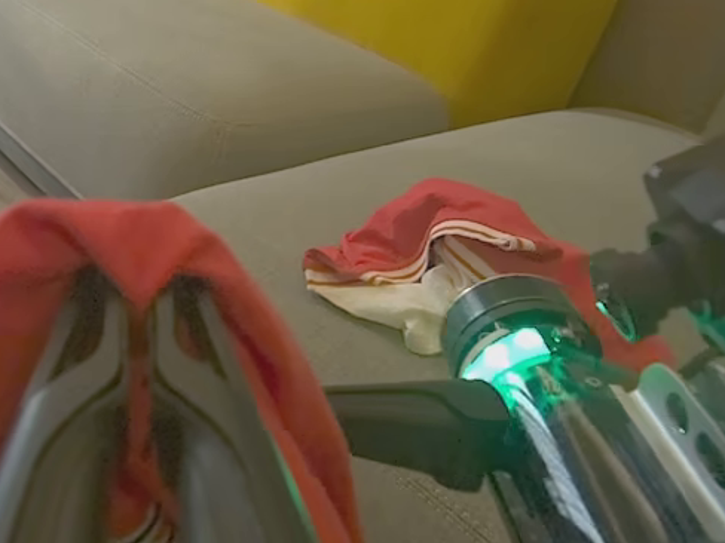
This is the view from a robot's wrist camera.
Compute the depth of point (621, 106) in camera coordinates. [centimetres] A rough figure will do.

about 146 cm

From where the camera stands, is point (33, 107) or point (419, 162) closer?

point (419, 162)

camera to point (277, 117) distance pls
[centimetres] A rough figure will do.

about 94 cm

For this photo, is point (2, 128) or point (115, 156) closer to the camera?

point (115, 156)

